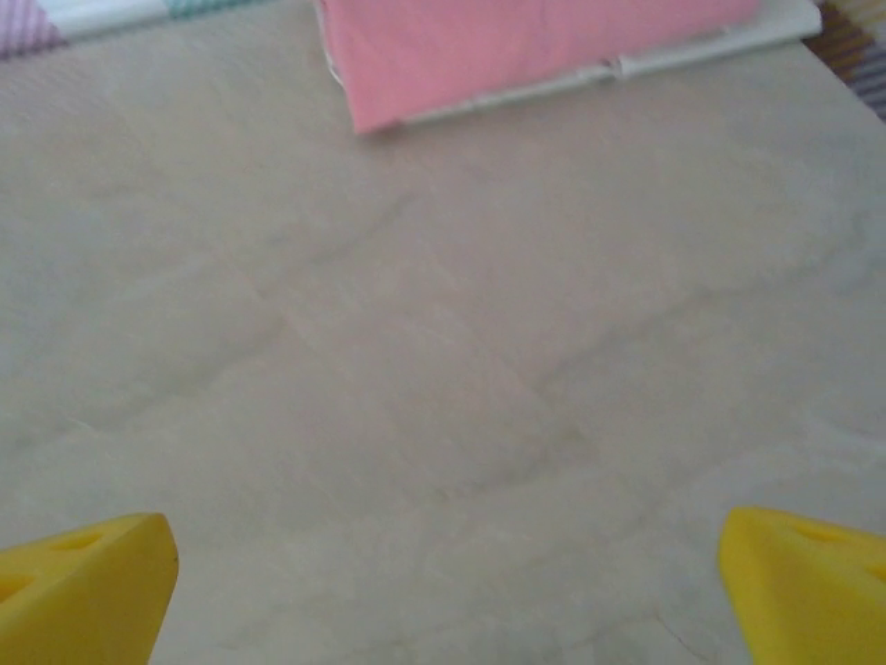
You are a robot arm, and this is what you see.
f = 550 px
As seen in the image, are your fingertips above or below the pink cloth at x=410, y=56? below
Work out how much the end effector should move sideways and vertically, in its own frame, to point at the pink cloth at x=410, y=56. left 1.7 centimetres / up 7.8 centimetres
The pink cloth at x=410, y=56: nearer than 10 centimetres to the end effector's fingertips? no
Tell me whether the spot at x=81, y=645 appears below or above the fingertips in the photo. below
